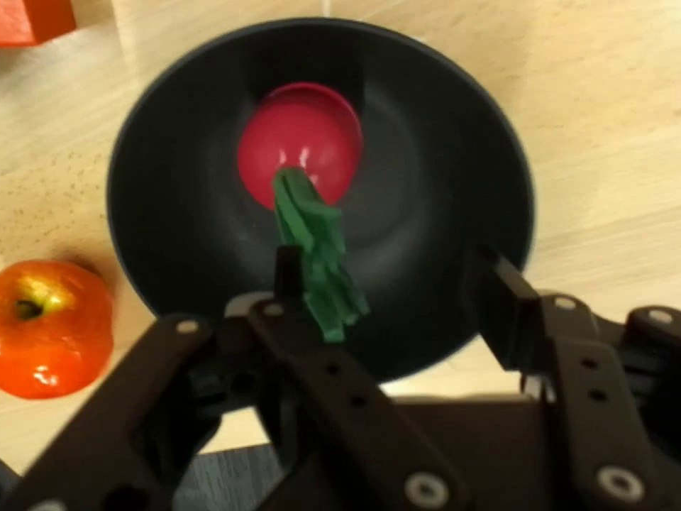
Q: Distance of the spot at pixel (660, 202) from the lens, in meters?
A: That's 0.269m.
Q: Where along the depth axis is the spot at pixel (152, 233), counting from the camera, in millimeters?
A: That's 232mm.
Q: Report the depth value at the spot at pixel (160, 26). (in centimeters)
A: About 23.8cm.
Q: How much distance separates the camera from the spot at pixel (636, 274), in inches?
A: Depth: 11.4in.
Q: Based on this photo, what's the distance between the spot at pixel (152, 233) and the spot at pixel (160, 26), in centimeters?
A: Just about 9.7cm.
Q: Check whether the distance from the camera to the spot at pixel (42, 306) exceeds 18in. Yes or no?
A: No
